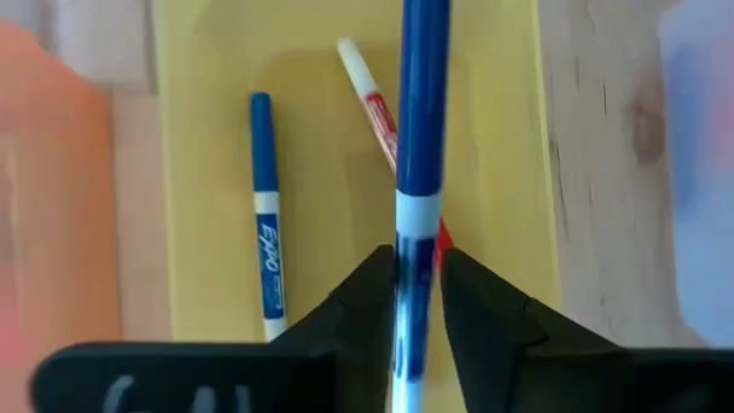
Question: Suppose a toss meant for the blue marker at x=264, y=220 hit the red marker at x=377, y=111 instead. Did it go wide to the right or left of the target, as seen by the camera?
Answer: right

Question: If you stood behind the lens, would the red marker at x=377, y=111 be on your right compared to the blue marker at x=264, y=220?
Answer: yes

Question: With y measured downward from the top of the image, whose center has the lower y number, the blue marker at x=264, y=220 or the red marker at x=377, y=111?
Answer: the red marker

